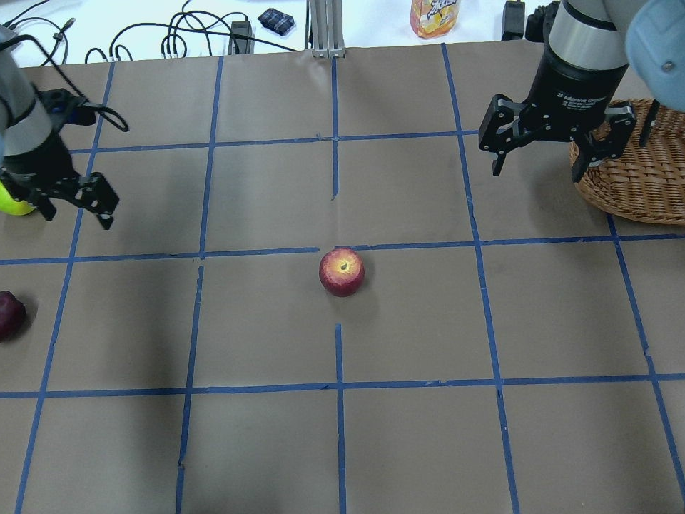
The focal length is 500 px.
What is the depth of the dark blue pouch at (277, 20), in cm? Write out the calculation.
Opposite edges: (262, 12), (292, 29)
True span ≈ 8.7 cm
Span in the image = √((292 − 262)² + (29 − 12)²) = 34 px
Depth = focal length × true span ÷ span in the image = 500 × 8.7 ÷ 34 = 127.9 cm
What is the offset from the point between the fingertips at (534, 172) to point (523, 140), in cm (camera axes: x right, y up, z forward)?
-3.7, 2.4, -6.1
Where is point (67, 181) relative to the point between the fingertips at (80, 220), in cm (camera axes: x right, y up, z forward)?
3.0, 4.3, -9.6
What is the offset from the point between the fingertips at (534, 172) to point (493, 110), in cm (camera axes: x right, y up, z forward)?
-7.2, 5.5, -6.8
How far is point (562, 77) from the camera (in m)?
0.46
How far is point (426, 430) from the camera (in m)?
0.75
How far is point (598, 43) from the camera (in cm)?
41.5
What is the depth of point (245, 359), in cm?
80.8
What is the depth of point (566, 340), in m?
0.80
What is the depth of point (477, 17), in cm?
121.2
